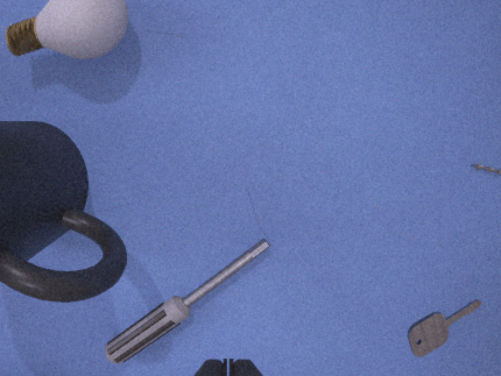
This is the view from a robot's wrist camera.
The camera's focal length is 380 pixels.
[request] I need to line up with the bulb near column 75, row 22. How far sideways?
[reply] left 63 millimetres
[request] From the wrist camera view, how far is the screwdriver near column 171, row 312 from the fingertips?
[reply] 64 millimetres
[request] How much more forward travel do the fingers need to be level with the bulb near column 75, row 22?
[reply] 31 millimetres
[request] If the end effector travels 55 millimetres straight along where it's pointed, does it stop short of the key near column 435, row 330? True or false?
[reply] true
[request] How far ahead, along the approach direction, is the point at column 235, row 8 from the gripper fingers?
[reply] 69 millimetres
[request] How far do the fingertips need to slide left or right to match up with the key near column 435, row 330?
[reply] right 129 millimetres
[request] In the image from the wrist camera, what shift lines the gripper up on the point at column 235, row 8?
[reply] right 3 millimetres, up 146 millimetres
